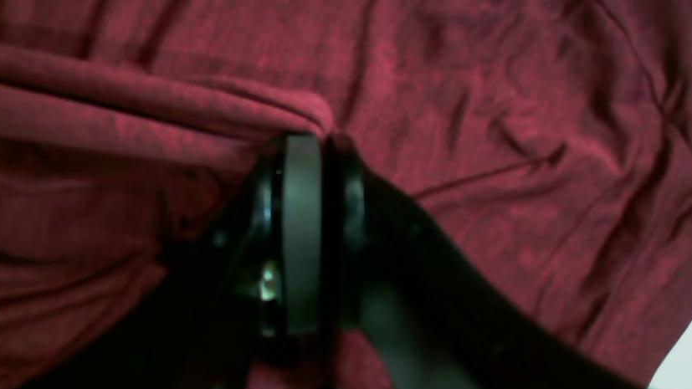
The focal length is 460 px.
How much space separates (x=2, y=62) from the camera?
0.15m

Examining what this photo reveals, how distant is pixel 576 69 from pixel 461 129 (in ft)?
0.20

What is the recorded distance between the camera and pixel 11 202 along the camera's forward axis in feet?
0.53

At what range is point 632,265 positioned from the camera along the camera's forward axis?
0.645 feet

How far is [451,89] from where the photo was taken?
195 millimetres

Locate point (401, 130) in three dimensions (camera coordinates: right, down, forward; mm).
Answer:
(23, -27, 193)

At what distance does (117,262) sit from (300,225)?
0.340 feet

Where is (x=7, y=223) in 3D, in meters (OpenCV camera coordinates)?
(-0.126, 0.011, 0.162)

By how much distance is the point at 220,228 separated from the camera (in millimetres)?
81

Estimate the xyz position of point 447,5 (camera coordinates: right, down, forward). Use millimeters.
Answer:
(43, -82, 198)

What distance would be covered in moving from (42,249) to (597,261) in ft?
0.72

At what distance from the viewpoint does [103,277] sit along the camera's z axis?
0.537 ft

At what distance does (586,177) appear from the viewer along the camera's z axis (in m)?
0.20

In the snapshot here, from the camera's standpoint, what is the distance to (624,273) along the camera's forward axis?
0.19 m

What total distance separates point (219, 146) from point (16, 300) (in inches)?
3.68

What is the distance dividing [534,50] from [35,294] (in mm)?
222

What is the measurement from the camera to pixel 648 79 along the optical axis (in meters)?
0.20

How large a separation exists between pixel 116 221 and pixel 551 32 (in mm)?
196
